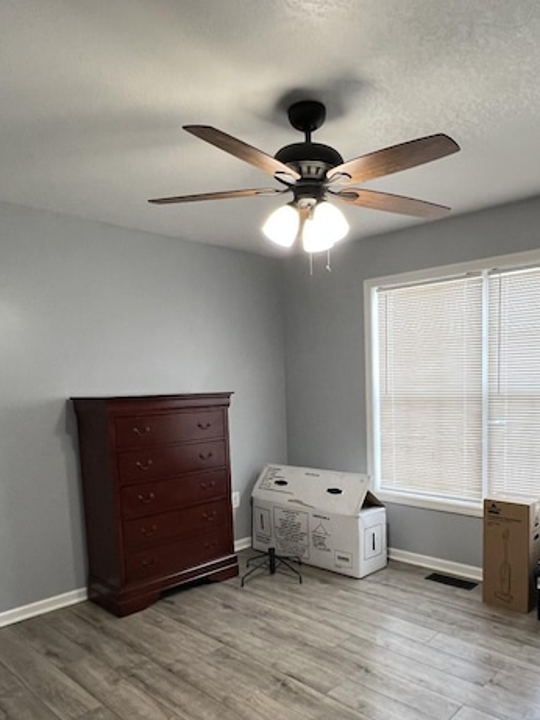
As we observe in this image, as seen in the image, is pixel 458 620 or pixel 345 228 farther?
pixel 458 620

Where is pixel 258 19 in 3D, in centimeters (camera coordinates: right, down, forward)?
(-1, -94, 168)

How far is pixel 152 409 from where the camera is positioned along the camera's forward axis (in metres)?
3.28

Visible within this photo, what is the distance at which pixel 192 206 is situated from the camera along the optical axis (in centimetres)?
331

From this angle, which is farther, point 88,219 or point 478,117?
point 88,219

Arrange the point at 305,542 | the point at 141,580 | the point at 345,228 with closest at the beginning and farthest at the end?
the point at 345,228, the point at 141,580, the point at 305,542

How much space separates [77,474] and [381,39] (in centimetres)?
285

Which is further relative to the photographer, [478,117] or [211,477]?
[211,477]

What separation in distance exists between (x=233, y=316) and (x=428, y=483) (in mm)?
1991

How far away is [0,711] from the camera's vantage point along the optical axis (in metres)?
2.16

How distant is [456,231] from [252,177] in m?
1.41

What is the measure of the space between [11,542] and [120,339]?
1415mm

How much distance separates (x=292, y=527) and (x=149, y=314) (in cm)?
183

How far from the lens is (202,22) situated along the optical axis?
171 cm

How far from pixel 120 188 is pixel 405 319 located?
197 centimetres

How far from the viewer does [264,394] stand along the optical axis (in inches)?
176

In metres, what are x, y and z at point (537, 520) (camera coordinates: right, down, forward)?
(1.58, 0.95, 2.81)

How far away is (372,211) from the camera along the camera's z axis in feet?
11.0

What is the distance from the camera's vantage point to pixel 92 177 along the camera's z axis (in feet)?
9.50

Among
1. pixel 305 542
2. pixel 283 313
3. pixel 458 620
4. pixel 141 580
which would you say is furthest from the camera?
pixel 283 313

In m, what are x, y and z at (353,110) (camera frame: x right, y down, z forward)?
(0.34, -0.94, 2.19)

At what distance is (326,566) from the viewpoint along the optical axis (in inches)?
140

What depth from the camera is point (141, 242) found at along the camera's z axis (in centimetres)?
383
